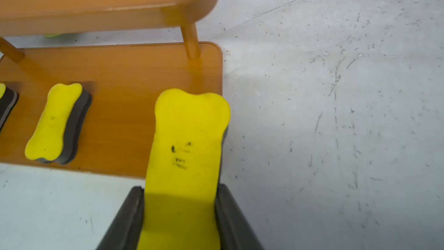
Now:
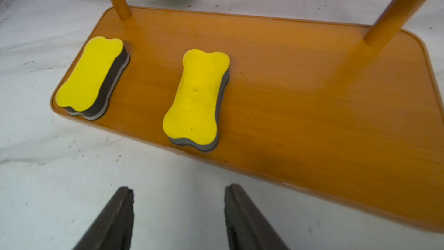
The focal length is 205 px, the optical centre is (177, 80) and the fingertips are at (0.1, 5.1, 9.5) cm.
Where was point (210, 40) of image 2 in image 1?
[83, 71]
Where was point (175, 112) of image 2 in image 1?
[35, 138]
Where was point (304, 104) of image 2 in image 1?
[139, 112]
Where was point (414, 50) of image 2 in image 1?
[216, 57]
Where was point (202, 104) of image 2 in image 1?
[56, 128]
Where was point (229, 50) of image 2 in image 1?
[94, 77]
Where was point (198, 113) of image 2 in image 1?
[52, 136]
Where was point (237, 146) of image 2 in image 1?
[89, 154]
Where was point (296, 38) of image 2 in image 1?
[143, 59]
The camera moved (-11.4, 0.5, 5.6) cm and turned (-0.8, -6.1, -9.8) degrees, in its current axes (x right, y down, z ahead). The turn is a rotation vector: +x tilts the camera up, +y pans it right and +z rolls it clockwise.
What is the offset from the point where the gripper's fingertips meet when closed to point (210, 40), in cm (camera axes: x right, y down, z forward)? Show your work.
In image 1: (83, 71)
Lens distortion: small
Without the rotation = (83, 71) rotated by (0.8, 6.1, 9.8) degrees = (111, 55)
Parallax in x = 111 - 210 = -99 px
Pixels from centre = 111 - 177 = -66 px
Depth = (focal length × move right - pixels from centre × move ahead) / parallax = (205 × (-11.4) - (-66) × 5.6) / (-99) = (-2337 - (-369.6)) / (-99) = -1967.4 / (-99) = 19.9 cm
Right of the camera ≈ 3.3 cm
Down from the camera ≈ -3.6 cm
Offset = (right, down, depth) - fingertips = (3.3, -3.6, 19.9) - (0.1, 5.1, 9.5) = (3.2, -8.7, 10.4) cm
If I closed now, would that point be between the fingertips? no
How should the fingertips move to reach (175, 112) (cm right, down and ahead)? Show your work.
In image 1: (35, 138)
Lens distortion: small
Without the rotation = (35, 138) rotated by (0.8, 6.1, 9.8) degrees = (59, 110)
Parallax in x = 59 - 175 = -116 px
Pixels from centre = 59 - 177 = -118 px
Depth = (focal length × move right - pixels from centre × move ahead) / parallax = (205 × (-11.4) - (-118) × 5.6) / (-116) = (-2337 - (-660.8)) / (-116) = -1676.2 / (-116) = 14.5 cm
Right of the camera ≈ -0.1 cm
Down from the camera ≈ 2.1 cm
Offset = (right, down, depth) - fingertips = (-0.1, 2.1, 14.5) - (0.1, 5.1, 9.5) = (-0.2, -3.0, 5.0) cm
If I closed now, would that point be between the fingertips? no
